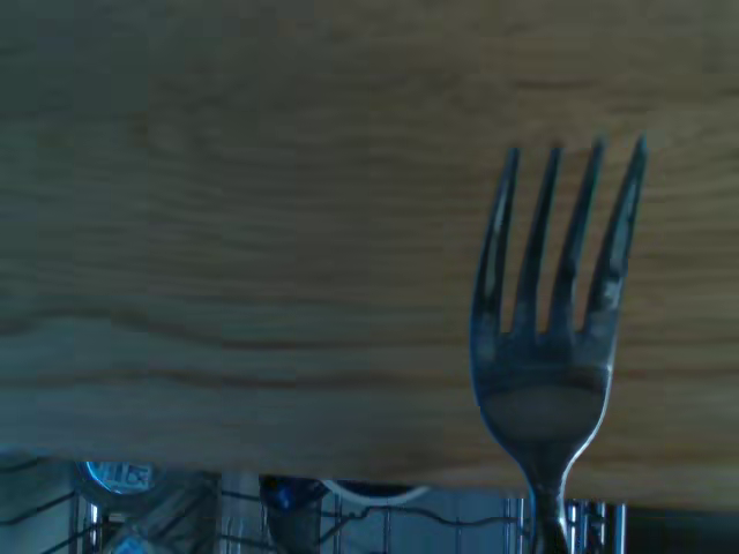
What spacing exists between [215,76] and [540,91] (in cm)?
9.2

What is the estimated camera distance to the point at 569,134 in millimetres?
184

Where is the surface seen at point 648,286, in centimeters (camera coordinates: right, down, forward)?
(6.9, 0.1, 18.0)

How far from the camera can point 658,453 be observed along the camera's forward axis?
177 millimetres

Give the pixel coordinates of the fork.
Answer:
[554,347]

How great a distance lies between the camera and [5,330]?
0.674 feet

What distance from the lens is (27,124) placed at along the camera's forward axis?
0.207 meters

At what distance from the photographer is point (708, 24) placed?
0.592ft

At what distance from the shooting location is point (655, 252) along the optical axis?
18.0 cm

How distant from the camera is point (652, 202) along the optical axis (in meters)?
0.180

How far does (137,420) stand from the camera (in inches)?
7.82

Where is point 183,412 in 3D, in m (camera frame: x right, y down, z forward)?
(-0.055, 0.037, 0.197)
